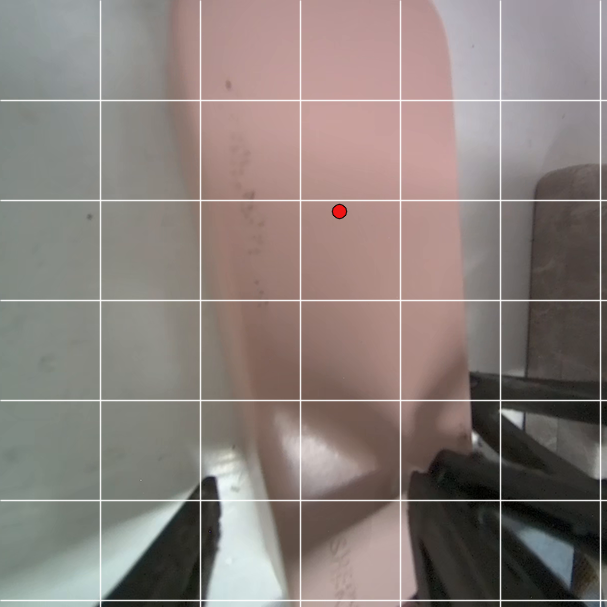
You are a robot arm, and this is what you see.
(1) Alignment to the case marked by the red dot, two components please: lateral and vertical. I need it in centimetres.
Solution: Correction is 0.4 cm right and 7.0 cm up.
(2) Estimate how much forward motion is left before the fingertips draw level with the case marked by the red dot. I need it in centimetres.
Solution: 1.6 cm or so.
